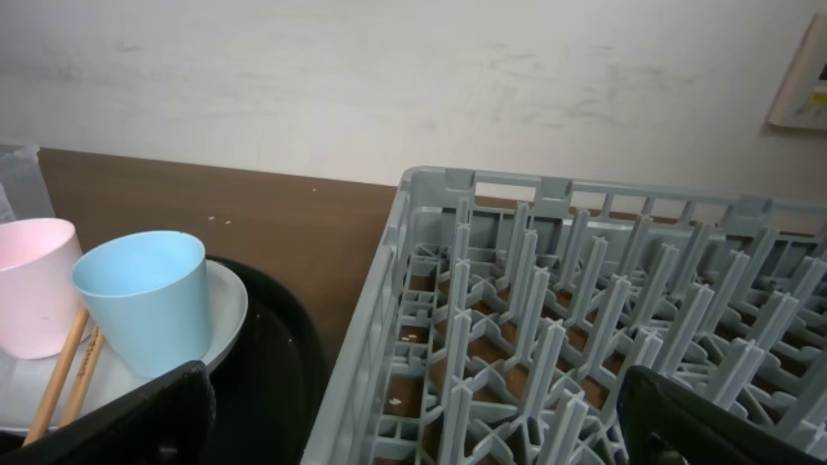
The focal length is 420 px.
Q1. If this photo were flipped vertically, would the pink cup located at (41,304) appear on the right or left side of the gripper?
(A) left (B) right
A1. (A)

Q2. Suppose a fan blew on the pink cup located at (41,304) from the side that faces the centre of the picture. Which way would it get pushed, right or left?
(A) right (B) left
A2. (B)

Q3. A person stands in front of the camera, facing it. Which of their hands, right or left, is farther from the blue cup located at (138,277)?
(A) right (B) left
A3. (B)

